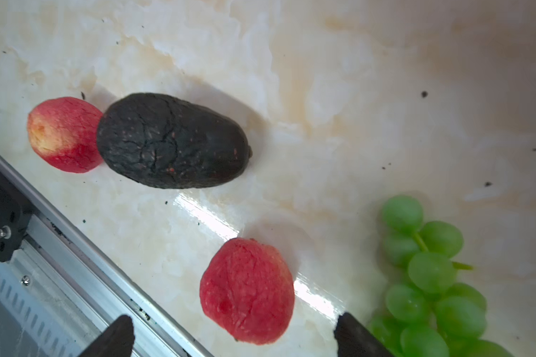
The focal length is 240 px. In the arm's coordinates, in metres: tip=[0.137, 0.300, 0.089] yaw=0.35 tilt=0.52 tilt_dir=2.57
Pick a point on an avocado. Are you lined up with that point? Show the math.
Avocado: at (167, 142)
Where the gripper would land: (250, 288)
Error right in the image ≈ -0.045 m
Error up in the image ≈ 0.073 m
Image right, in the arm's axes = (cos(yaw), sin(yaw)) = (cos(0.35), sin(0.35)) = (0.939, 0.343)
Image up, in the arm's axes = (-sin(yaw), cos(yaw)) = (-0.343, 0.939)
Move = error right × image right + error up × image up = -0.045 × (0.939, 0.343) + 0.073 × (-0.343, 0.939) = (-0.067, 0.053) m
Target = tip + move = (0.137, 0.300) + (-0.067, 0.053) = (0.070, 0.353) m
Distance to move = √((-0.067)² + 0.053²) = 0.085 m
Lined up (within 0.02 m)? 0.085 ≥ 0.02, so no
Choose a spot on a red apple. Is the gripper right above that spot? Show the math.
Red apple: at (65, 118)
Where the gripper would land: (250, 288)
Error right in the image ≈ -0.133 m
Error up in the image ≈ 0.093 m
Image right, in the arm's axes = (cos(yaw), sin(yaw)) = (cos(0.35), sin(0.35)) = (0.939, 0.343)
Image up, in the arm's axes = (-sin(yaw), cos(yaw)) = (-0.343, 0.939)
Move = error right × image right + error up × image up = -0.133 × (0.939, 0.343) + 0.093 × (-0.343, 0.939) = (-0.157, 0.042) m
Target = tip + move = (0.137, 0.300) + (-0.157, 0.042) = (-0.020, 0.342) m
Distance to move = √((-0.157)² + 0.042²) = 0.163 m
Lined up (within 0.02 m)? 0.163 ≥ 0.02, so no
